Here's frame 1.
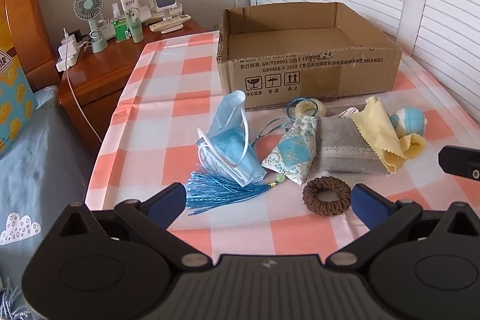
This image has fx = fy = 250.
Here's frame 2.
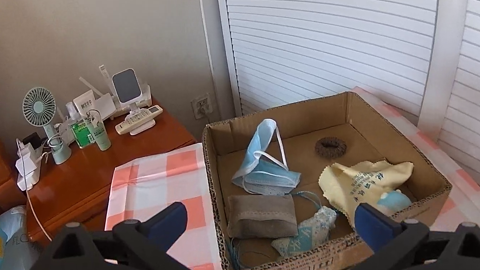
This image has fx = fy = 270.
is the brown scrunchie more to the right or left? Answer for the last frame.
right
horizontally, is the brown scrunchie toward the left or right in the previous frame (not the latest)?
right
